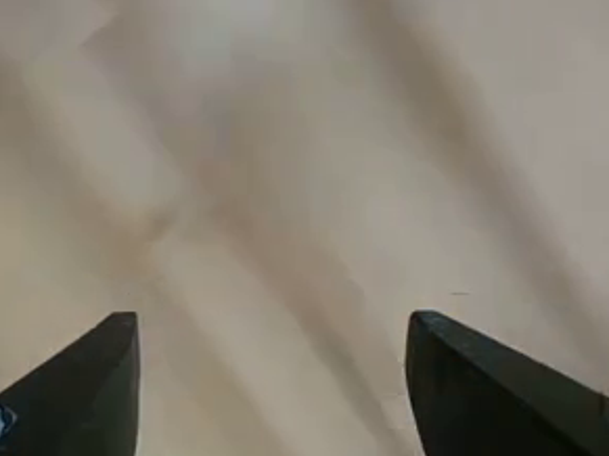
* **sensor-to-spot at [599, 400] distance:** 0.080m
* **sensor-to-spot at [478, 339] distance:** 0.099m
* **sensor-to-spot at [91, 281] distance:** 0.272m
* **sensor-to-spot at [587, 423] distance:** 0.074m
